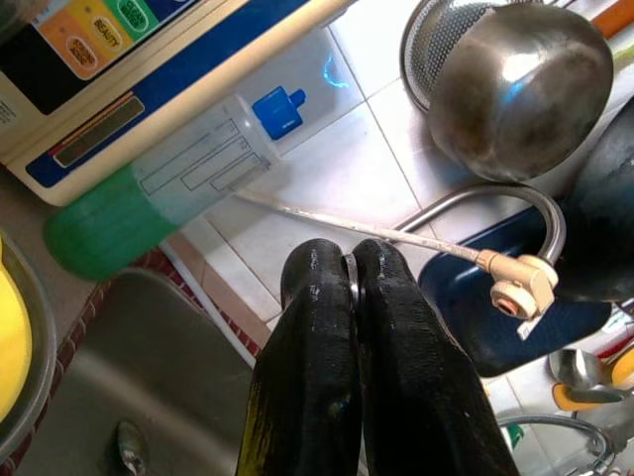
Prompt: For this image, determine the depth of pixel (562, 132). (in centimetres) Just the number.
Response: 38.4

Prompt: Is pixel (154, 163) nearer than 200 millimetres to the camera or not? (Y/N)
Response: N.

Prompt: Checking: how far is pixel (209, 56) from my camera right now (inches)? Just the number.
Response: 9.3

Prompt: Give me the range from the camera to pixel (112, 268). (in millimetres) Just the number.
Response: 293

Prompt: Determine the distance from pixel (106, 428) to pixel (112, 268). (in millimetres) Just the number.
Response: 229

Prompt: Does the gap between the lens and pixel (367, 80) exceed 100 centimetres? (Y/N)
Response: N.

